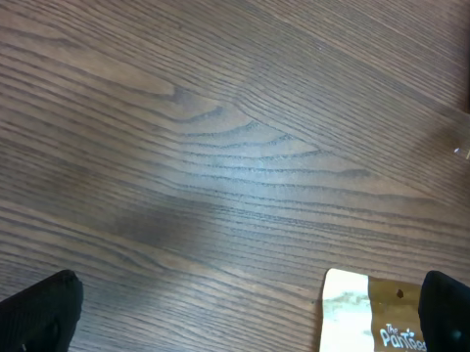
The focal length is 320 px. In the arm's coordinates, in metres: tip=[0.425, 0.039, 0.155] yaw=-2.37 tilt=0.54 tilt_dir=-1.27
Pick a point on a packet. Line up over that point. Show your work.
Packet: at (370, 323)
Where the gripper would land: (191, 221)
Gap right in the image ≈ 0.152 m
Gap up in the image ≈ -0.088 m
Image right, in the arm's axes = (cos(yaw), sin(yaw)) = (cos(-2.37), sin(-2.37)) = (-0.717, -0.697)
Image up, in the arm's axes = (-sin(yaw), cos(yaw)) = (0.697, -0.717)
Move = gap right · image right + gap up · image up = 0.152 · (-0.717, -0.697) + (-0.088) · (0.697, -0.717) = (-0.170, -0.043) m
Goal = tip + move = (0.425, 0.039) + (-0.170, -0.043) = (0.255, -0.004) m
Distance to move = √((-0.170)² + (-0.043)²) = 0.175 m
Already lined up (within 0.02 m)? 0.175 ≥ 0.02, so no
